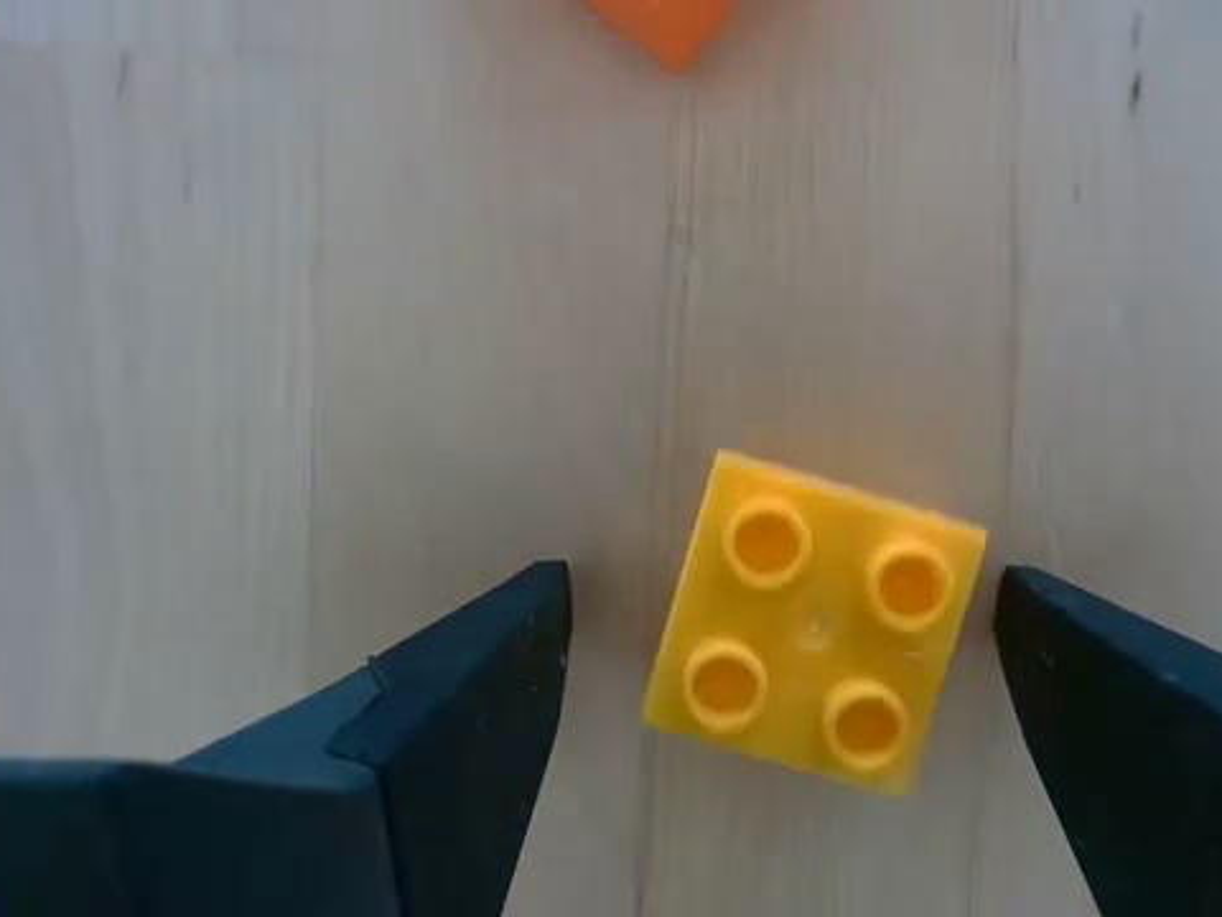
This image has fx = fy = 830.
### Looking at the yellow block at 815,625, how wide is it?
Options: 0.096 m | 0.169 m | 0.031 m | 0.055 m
0.031 m

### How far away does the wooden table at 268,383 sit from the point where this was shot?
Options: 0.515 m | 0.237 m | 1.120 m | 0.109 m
0.109 m

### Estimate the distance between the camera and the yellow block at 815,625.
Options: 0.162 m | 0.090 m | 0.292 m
0.090 m

